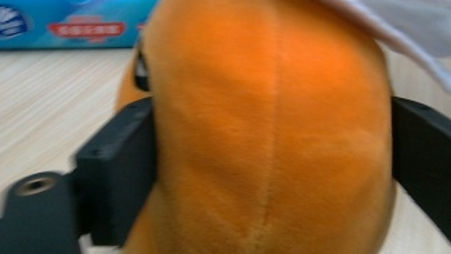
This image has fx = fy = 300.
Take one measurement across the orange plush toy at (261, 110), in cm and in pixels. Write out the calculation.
Real size ≈ 6.4 cm
Edges: (155, 110), (389, 110)
Size in the image = 389 - 155 = 234 px
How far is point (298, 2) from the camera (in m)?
0.078
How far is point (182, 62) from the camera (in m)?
0.074
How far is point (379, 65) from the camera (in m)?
0.084
